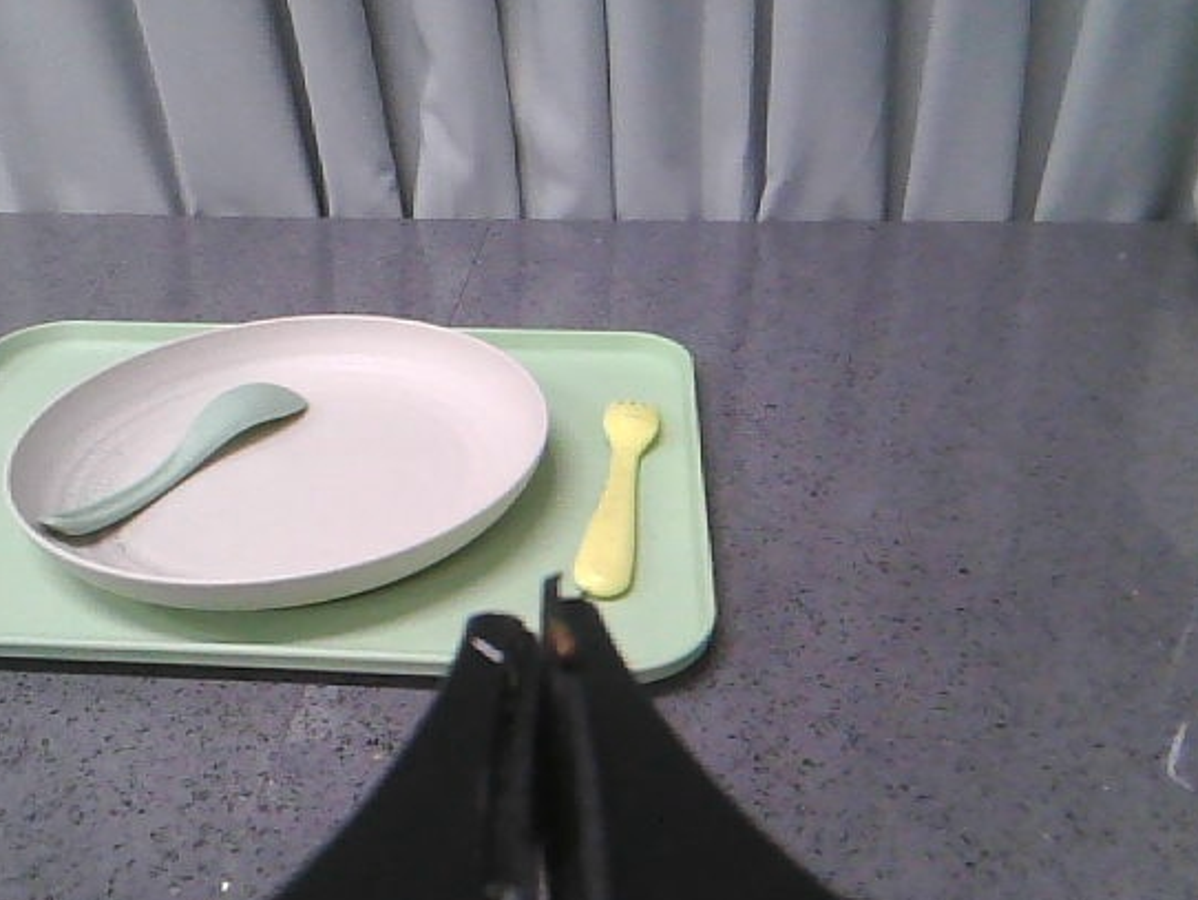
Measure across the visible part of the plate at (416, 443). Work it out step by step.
Real size ≈ 21.8 cm
Opposite edges: (10, 501), (546, 425)
Size in the image = sqrt((546 - 10)^2 + (501 - 425)^2) = 541 px
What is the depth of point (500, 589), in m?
0.41
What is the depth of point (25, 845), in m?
0.32
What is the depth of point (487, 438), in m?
0.50
